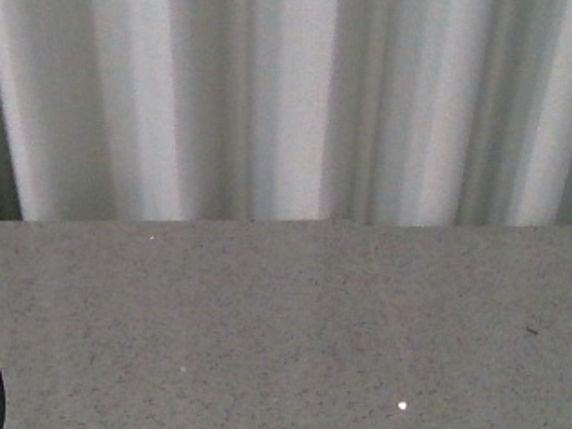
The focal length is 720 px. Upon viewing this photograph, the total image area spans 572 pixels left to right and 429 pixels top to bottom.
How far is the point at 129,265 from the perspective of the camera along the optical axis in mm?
612

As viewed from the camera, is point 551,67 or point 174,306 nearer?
point 174,306

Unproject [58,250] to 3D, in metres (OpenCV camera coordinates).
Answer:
(-0.201, 0.032, 0.623)

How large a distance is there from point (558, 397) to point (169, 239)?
0.34 metres

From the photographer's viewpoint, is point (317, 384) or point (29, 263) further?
point (29, 263)

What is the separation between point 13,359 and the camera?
0.50 meters

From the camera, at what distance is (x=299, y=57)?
2.045ft

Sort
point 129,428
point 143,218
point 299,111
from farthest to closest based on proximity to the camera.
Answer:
point 143,218 > point 299,111 > point 129,428

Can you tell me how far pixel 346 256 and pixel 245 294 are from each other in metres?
0.10

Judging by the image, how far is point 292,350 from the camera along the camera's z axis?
1.727 feet

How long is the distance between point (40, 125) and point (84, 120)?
0.149ft

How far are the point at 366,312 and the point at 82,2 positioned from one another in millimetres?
356

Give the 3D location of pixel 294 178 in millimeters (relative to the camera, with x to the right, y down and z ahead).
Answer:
(7, -34, 683)

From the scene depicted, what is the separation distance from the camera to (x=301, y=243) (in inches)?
25.71

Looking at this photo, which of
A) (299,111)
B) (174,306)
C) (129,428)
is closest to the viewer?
(129,428)

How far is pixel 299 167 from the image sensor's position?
67.5cm

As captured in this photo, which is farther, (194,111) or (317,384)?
(194,111)

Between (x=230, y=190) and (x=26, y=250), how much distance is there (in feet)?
0.69

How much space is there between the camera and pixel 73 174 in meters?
0.68

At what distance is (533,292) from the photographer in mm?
600

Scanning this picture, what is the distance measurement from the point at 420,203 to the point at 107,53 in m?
0.33

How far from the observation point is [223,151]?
695 millimetres

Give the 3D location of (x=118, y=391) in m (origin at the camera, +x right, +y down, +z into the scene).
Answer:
(-0.114, 0.121, 0.481)
